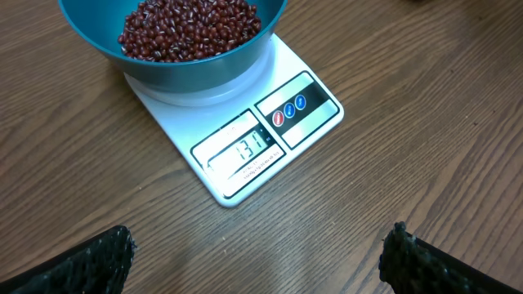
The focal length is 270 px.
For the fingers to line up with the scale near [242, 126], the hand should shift 1.8 cm left.
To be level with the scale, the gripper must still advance 15.6 cm.
